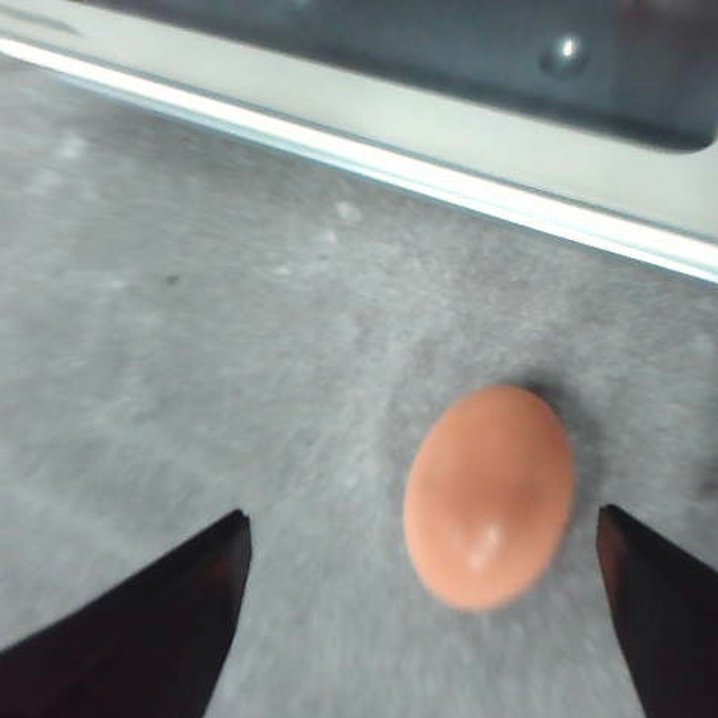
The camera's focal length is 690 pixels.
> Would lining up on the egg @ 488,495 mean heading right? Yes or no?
Yes.
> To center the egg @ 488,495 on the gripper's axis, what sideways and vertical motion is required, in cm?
1.5 right / 2.0 down
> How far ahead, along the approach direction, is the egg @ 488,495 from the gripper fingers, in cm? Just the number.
4.4
